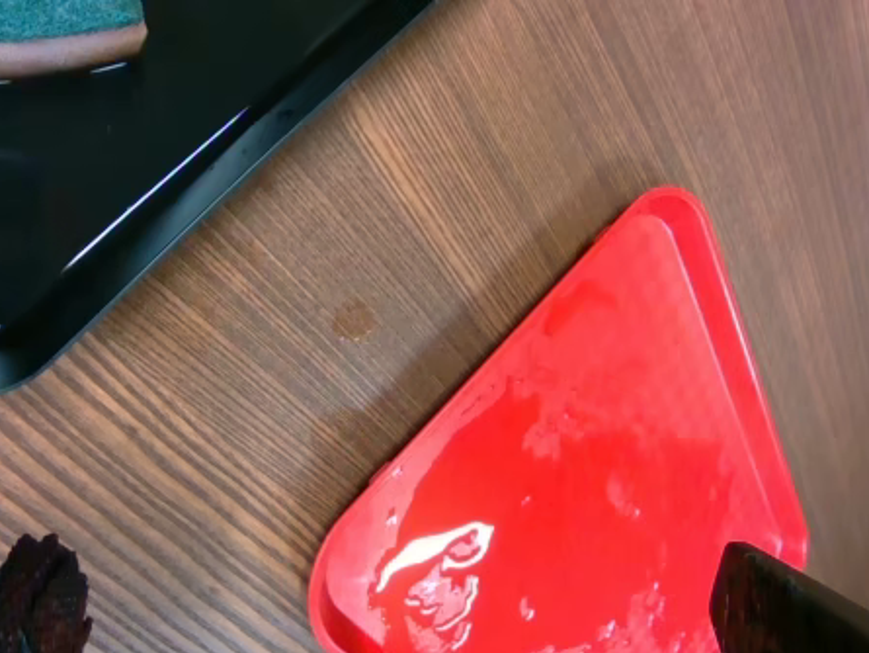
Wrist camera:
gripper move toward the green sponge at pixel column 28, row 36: 9.5 centimetres to the left / 7.4 centimetres up / 10.9 centimetres forward.
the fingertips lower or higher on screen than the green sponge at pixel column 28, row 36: Lower.
